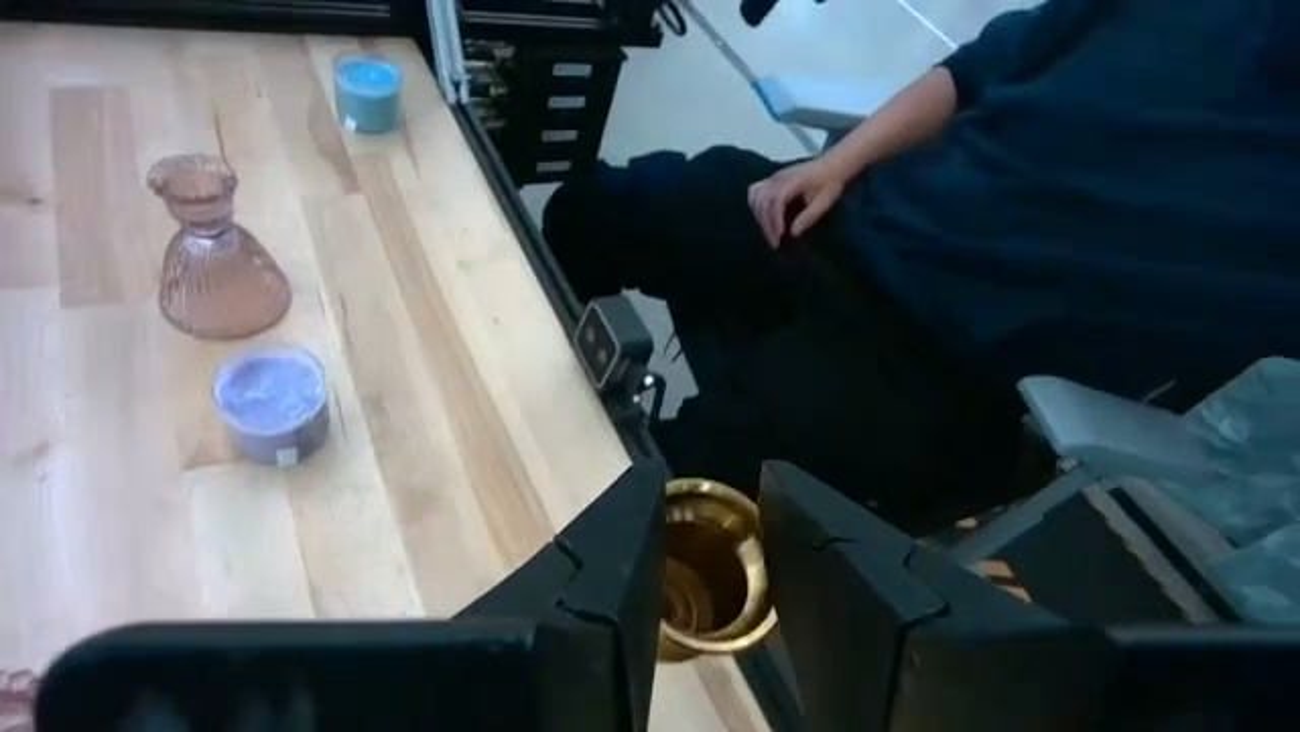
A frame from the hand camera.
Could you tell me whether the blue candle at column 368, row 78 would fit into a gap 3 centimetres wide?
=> No
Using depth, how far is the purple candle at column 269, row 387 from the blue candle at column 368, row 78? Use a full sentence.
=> The purple candle at column 269, row 387 and the blue candle at column 368, row 78 are 29.8 centimetres apart.
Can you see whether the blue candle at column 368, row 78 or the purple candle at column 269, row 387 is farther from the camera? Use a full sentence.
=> Between the blue candle at column 368, row 78 and the purple candle at column 269, row 387, the greater distance from the camera belongs to the blue candle.
